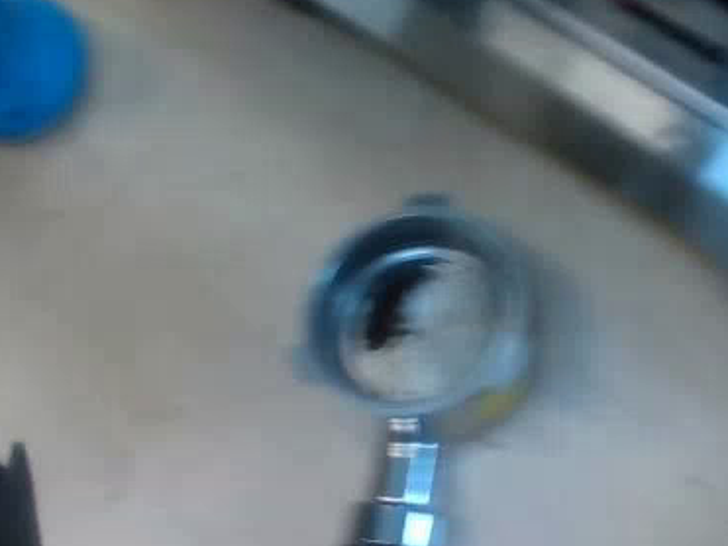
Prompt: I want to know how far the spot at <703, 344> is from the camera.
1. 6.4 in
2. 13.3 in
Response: 2.

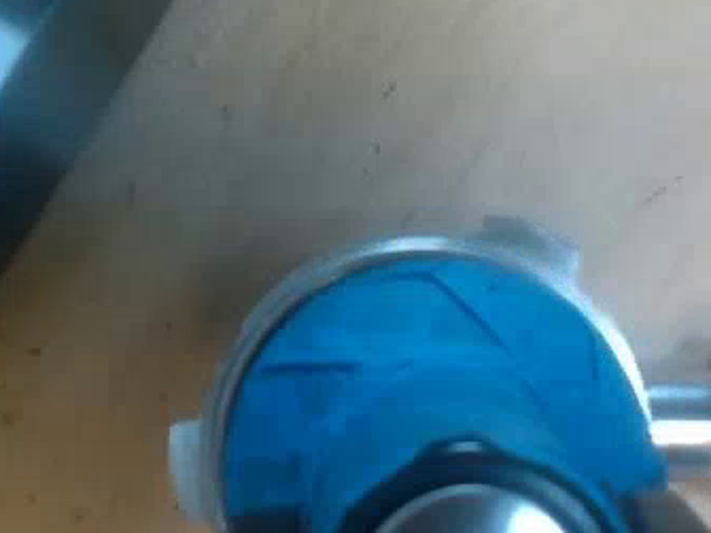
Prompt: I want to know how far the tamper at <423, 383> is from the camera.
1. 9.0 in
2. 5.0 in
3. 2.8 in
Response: 2.

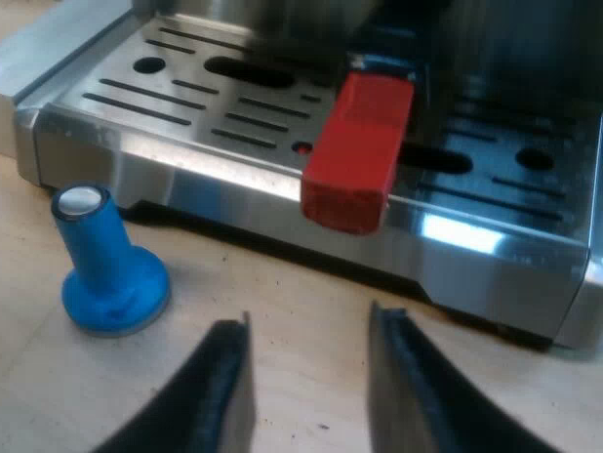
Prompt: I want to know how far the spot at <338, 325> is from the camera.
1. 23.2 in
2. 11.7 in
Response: 2.

